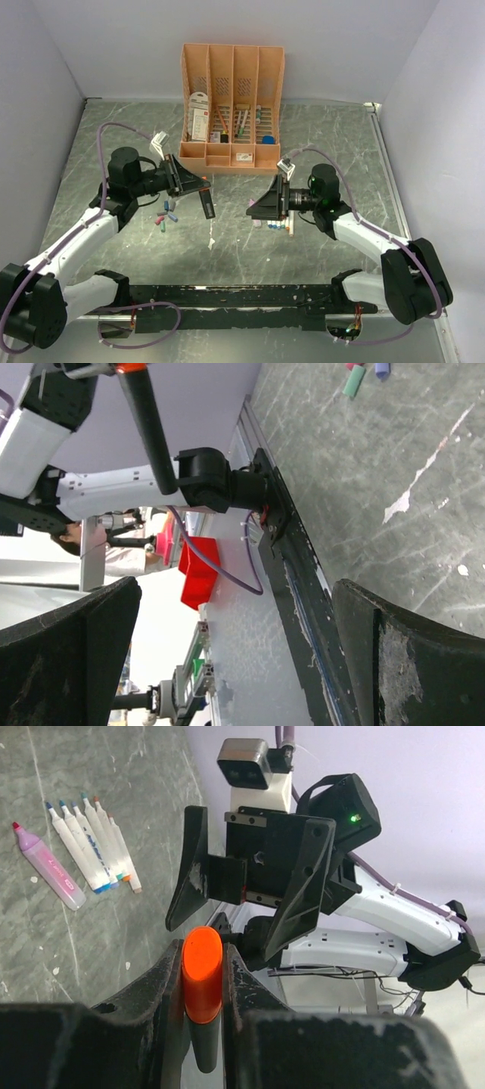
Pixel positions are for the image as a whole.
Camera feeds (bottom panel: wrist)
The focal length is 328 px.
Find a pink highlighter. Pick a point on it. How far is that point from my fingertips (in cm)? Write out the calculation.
Where the fingertips would meet: at (207, 948), depth ~ 14.9 cm
Pink highlighter: at (48, 865), depth ~ 32.5 cm
Ahead = object depth - fingertip depth = 32.5 - 14.9 = 17.6 cm
Right of the fingertips ~ -16.6 cm
Down from the fingertips ~ -6.1 cm
Total distance = sqrt(ahead**2 + right**2 + down**2) = sqrt(17.6**2 + (-16.6)**2 + (-6.1)**2) = 25.0 cm
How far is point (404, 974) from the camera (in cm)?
51.0
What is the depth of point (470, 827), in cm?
66.2
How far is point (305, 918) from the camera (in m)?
0.300
